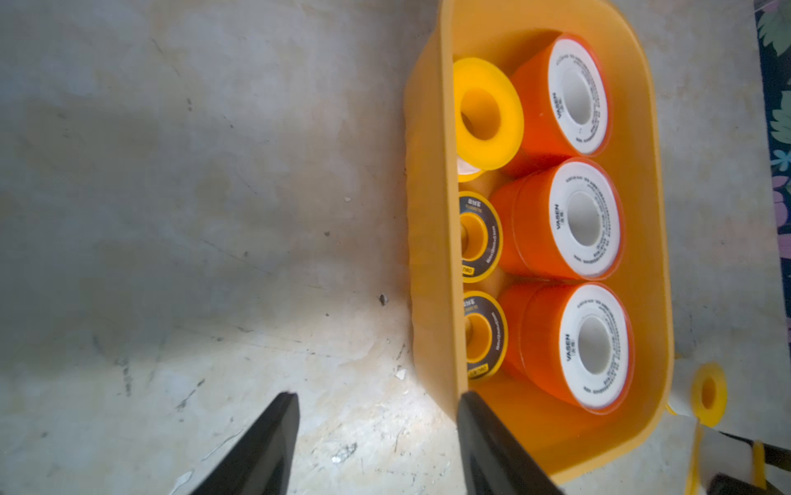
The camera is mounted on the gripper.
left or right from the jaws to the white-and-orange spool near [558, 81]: right
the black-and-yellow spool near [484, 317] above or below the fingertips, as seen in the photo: above
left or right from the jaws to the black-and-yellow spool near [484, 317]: right
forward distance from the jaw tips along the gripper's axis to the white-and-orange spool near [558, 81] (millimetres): 129
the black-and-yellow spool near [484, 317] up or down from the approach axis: down
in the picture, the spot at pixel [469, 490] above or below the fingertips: below
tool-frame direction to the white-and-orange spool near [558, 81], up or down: up
